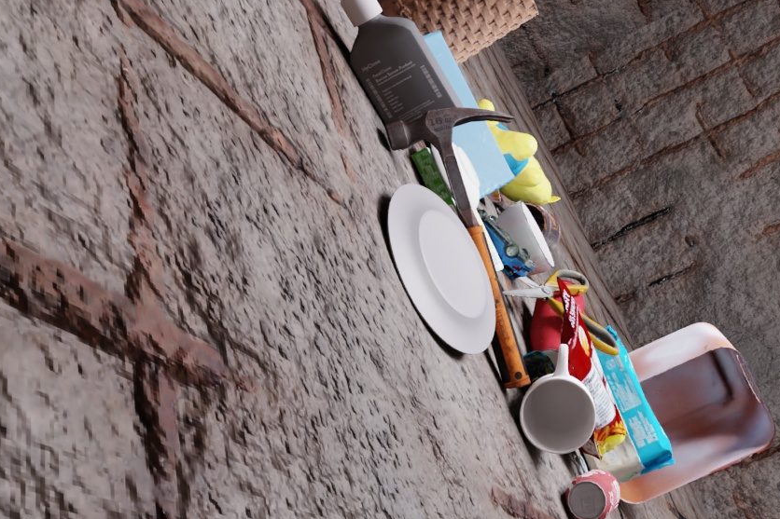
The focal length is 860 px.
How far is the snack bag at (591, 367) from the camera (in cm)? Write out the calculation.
Endpoints: (560, 276), (600, 456)
Real span ≈ 23.0 cm
Apparent span = sqrt((600 - 560)^2 + (456 - 276)^2) = 184 px
Distance from the camera = focal length * real span / apparent span = 860 * 23.0 / 184 = 107.5 cm
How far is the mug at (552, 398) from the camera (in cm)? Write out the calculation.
Endpoints: (561, 343), (561, 454)
Real span ≈ 12.3 cm
Apparent span = 454 - 343 = 111 px
Distance from the camera = focal length * real span / apparent span = 860 * 12.3 / 111 = 95.3 cm
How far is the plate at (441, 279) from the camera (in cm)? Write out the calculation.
Endpoints: (400, 186), (482, 352)
Real span ≈ 18.0 cm
Apparent span = sqrt((482 - 400)^2 + (352 - 186)^2) = 185 px
Distance from the camera = focal length * real span / apparent span = 860 * 18.0 / 185 = 83.7 cm
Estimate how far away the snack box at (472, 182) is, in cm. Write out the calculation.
Endpoints: (421, 148), (501, 269)
Real span ≈ 18.1 cm
Apparent span = sqrt((501 - 421)^2 + (269 - 148)^2) = 145 px
Distance from the camera = focal length * real span / apparent span = 860 * 18.1 / 145 = 107.4 cm
